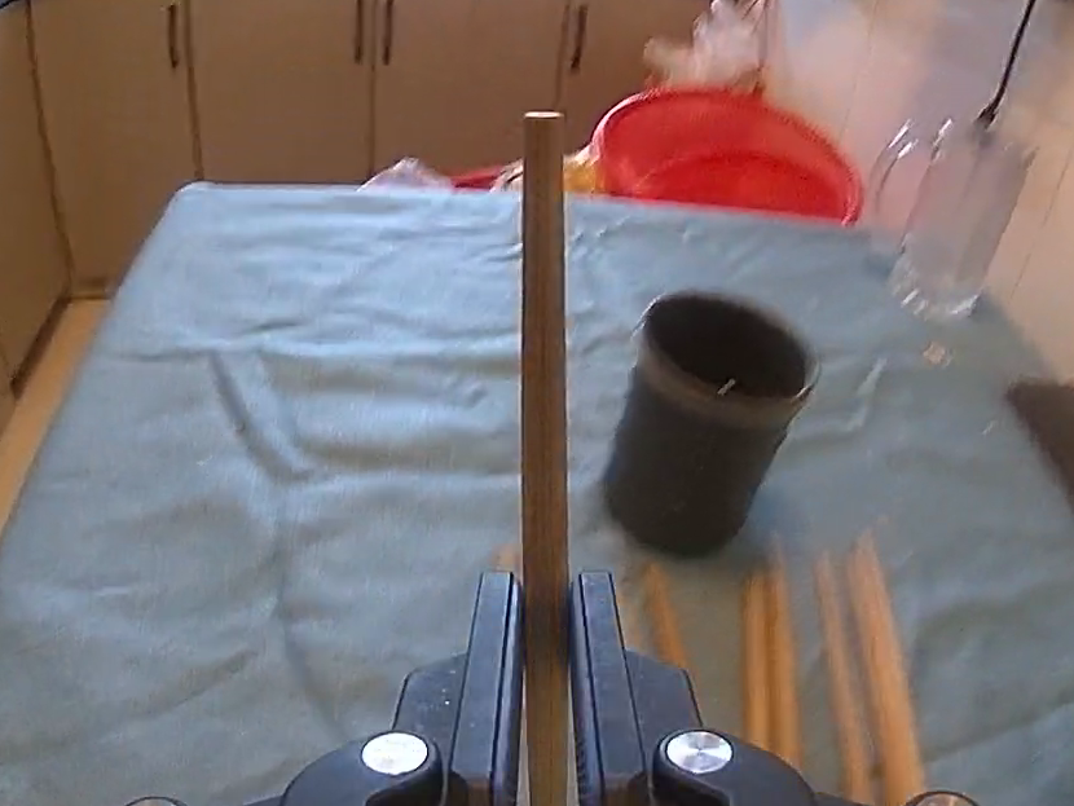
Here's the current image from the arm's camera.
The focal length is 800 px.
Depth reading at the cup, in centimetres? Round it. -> Approx. 33 cm
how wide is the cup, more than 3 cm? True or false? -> True
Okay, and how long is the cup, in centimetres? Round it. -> Approx. 13 cm
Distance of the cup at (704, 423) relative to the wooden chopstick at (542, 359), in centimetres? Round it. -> Approx. 23 cm
